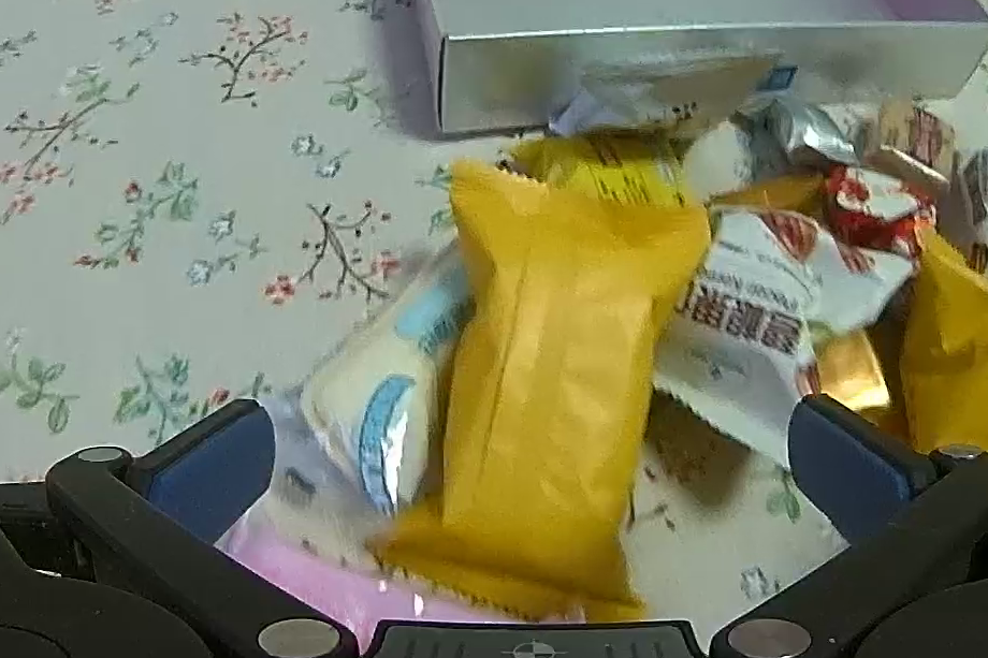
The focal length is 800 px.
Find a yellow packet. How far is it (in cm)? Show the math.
Position in the image: (579, 282)
Endpoints: (502, 608), (585, 194)
Size in the image = sqrt((585 - 502)^2 + (608 - 194)^2) = 422 px
Physical size ≈ 11.5 cm
Depth = focal length * physical size / size in the image = 800 * 11.5 / 422 = 21.8 cm
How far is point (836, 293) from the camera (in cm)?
21.8
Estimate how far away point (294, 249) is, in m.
0.26
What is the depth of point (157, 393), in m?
0.22
